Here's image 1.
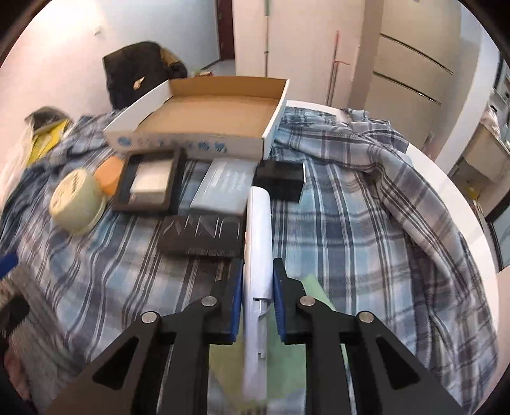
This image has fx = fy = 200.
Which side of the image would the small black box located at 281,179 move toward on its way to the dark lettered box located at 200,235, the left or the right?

left

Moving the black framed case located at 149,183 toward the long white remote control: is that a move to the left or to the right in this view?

right

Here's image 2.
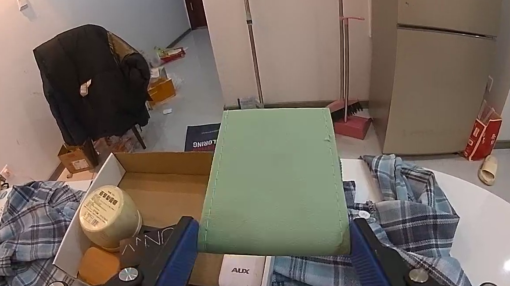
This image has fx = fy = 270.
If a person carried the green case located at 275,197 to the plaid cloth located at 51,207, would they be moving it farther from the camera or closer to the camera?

farther

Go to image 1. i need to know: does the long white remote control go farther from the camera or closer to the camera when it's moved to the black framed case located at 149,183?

farther

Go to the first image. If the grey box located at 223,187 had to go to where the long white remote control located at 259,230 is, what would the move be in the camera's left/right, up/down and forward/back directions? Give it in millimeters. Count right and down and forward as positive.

30, 33, -52

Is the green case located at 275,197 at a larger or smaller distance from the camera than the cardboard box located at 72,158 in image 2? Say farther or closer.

closer

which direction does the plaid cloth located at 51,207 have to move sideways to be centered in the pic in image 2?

right

